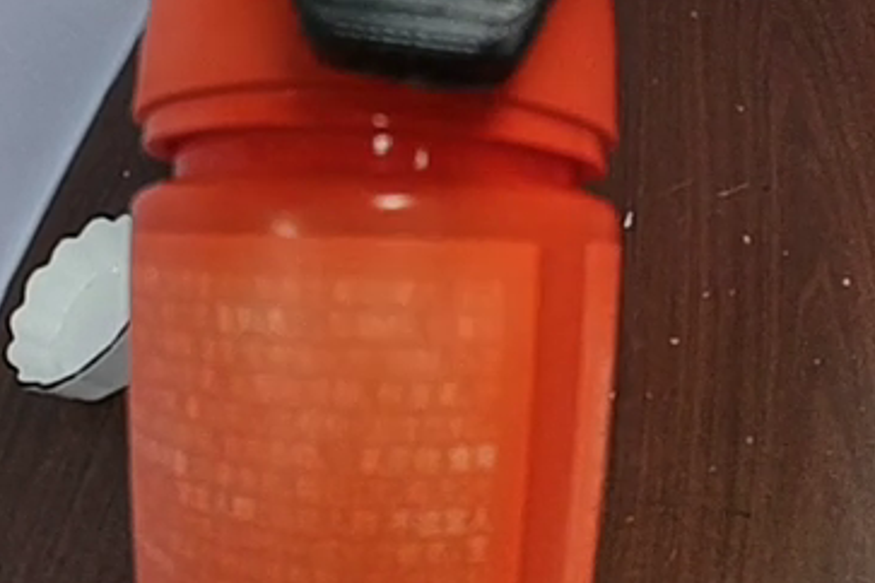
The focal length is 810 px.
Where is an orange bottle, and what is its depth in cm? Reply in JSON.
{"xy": [377, 266], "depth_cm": 6.4}
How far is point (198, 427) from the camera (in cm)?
6.9
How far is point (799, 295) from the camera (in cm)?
33.3
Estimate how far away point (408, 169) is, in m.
0.066
